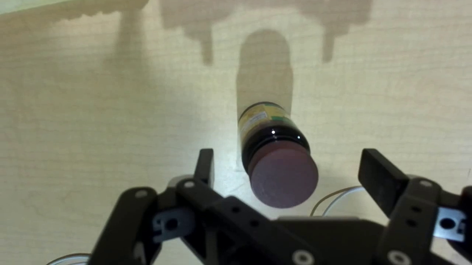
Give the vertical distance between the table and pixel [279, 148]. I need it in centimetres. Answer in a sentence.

Relative to the table, the height of pixel [279, 148] is 8.9 cm.

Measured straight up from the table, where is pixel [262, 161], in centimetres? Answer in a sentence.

Pixel [262, 161] is 9.1 cm above the table.

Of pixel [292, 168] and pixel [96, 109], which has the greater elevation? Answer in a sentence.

Of pixel [292, 168] and pixel [96, 109], pixel [292, 168] is higher.

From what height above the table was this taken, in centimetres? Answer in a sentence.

The camera is 22.9 cm above the table.

